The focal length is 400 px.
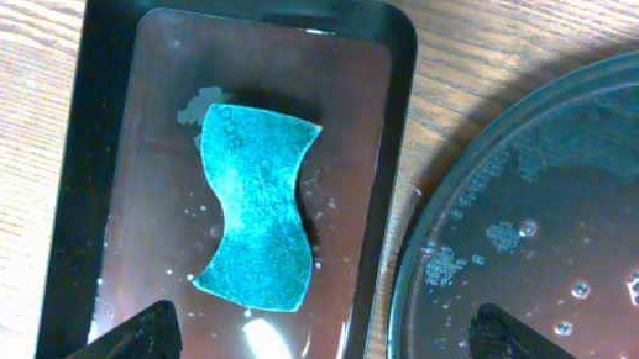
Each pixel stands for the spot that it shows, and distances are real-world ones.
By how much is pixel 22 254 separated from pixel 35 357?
7.5 centimetres

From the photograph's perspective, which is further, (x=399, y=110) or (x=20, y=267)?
(x=20, y=267)

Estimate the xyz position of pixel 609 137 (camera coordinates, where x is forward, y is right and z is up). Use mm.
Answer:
(249, 184, 27)

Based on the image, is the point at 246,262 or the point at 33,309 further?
the point at 33,309

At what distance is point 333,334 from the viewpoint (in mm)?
261

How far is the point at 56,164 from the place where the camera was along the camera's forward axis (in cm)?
26.9

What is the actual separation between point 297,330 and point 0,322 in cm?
20.1

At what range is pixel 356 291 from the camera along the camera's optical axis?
0.258 metres

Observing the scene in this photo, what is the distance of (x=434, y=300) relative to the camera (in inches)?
10.03

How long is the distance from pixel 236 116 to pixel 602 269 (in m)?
0.247

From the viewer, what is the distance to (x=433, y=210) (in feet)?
0.819

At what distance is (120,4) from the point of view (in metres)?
0.244

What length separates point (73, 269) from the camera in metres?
0.246

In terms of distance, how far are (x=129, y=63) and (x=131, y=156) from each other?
0.060 metres

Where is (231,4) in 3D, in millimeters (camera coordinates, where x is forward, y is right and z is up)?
(249, -54, 108)

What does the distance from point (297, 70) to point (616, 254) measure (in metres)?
0.235

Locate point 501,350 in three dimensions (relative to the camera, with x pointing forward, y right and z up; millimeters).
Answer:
(78, 36, -34)

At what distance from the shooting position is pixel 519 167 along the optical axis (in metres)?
0.251

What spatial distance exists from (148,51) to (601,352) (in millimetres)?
352

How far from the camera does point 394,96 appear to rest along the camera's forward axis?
253 millimetres
